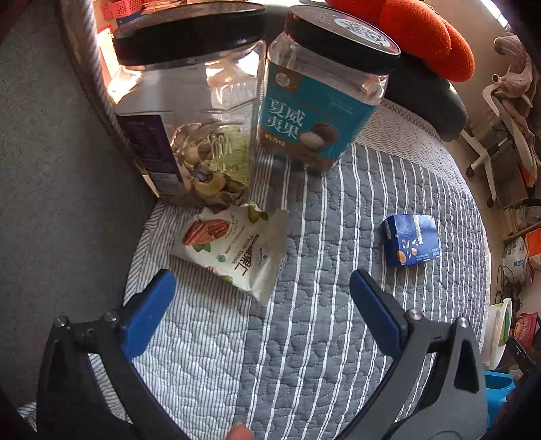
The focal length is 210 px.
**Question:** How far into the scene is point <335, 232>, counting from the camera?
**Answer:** 20.5 centimeters

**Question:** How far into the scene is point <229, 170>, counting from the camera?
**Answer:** 16.9 centimeters

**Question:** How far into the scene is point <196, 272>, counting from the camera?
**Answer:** 17.7 centimeters

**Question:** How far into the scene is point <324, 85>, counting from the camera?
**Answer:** 12.2 centimeters

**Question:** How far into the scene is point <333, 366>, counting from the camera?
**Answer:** 15.8 centimeters

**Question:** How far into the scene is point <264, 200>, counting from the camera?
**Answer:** 20.8 centimeters

